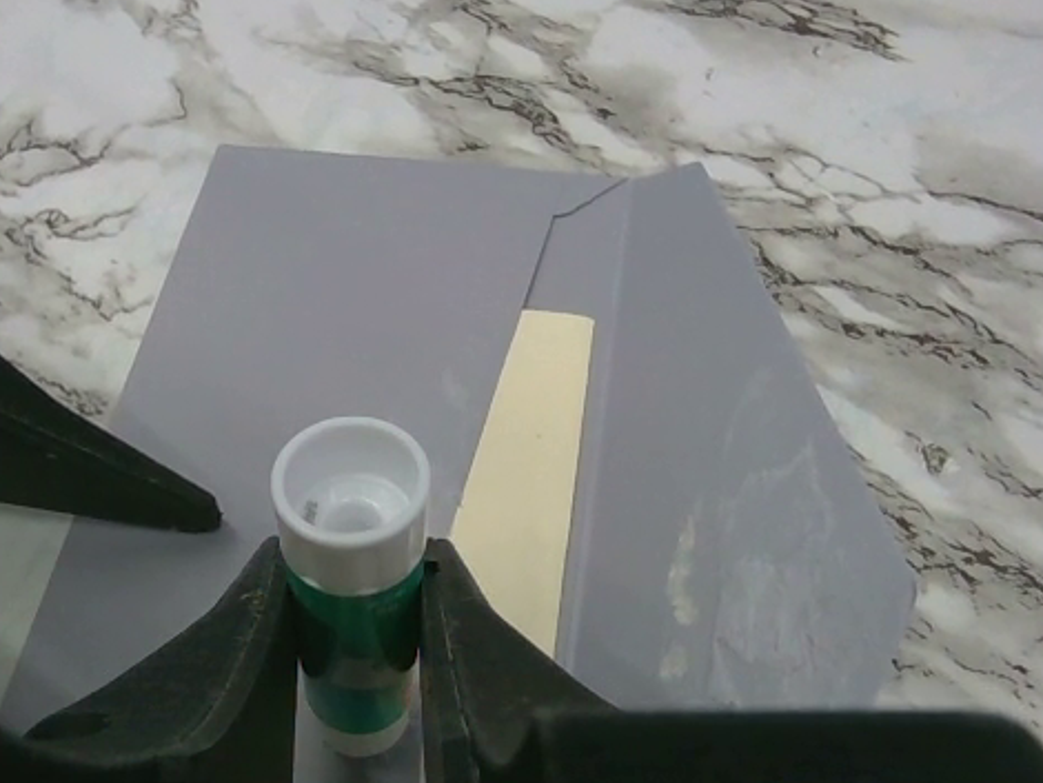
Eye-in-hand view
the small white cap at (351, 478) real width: 1.8 centimetres
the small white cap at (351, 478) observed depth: 11.0 centimetres
